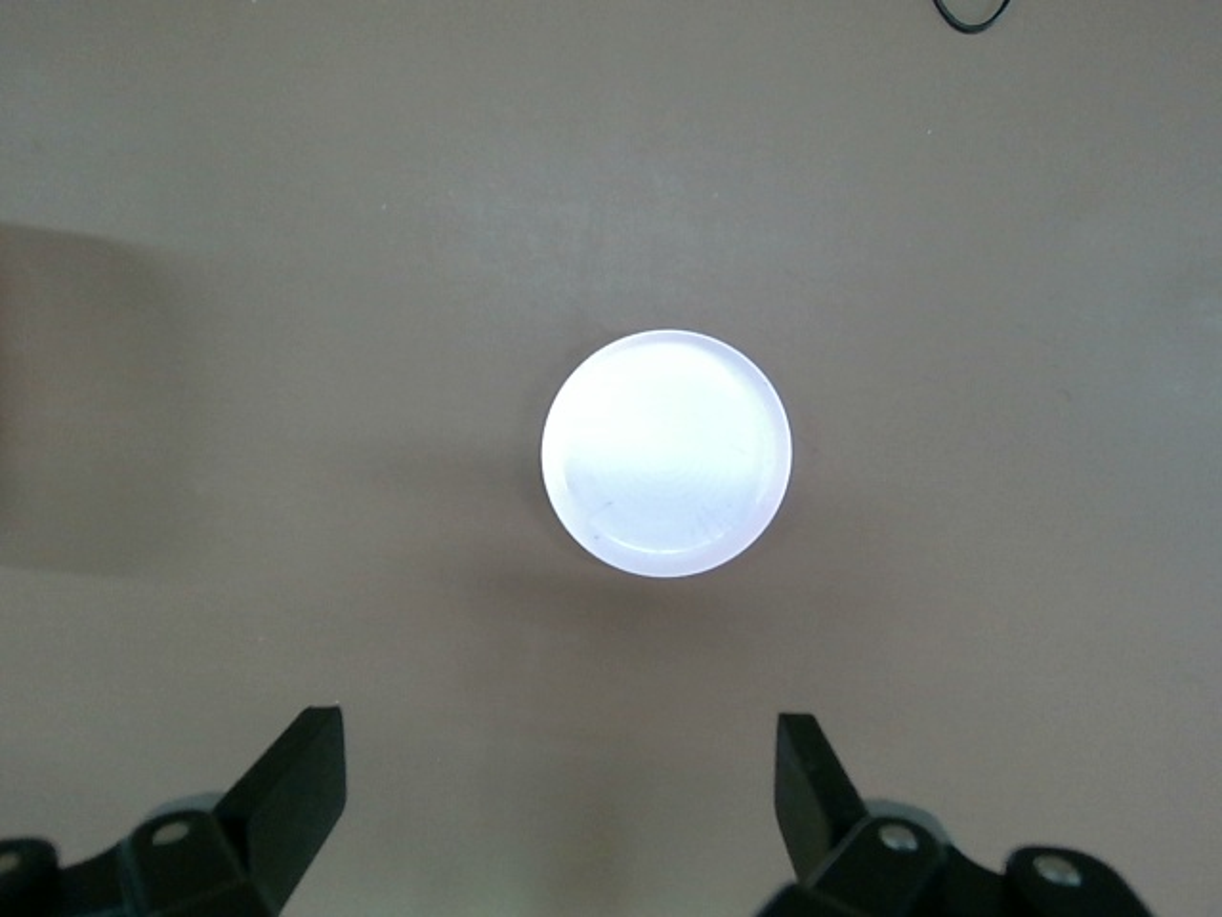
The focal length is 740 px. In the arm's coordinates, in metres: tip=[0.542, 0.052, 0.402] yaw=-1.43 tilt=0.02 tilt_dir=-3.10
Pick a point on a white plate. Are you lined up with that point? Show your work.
White plate: at (669, 449)
Spot straight below the gripper: (597, 471)
Offset right in the picture ≈ 0.054 m
Offset up in the picture ≈ 0.016 m
Picture right, in the arm's axes = (cos(yaw), sin(yaw)) = (cos(-1.43), sin(-1.43)) = (0.140, -0.990)
Picture up, in the arm's axes = (-sin(yaw), cos(yaw)) = (0.990, 0.140)
Move = offset right * picture right + offset up * picture up = 0.054 * (0.140, -0.990) + 0.016 * (0.990, 0.140) = (0.023, -0.051) m
New position = tip + move = (0.542, 0.052) + (0.023, -0.051) = (0.565, 0.001) m
Distance to move = sqrt(0.023^2 + (-0.051)^2) = 0.056 m
Lined up (within 0.02 m)? 0.056 >= 0.02, so no
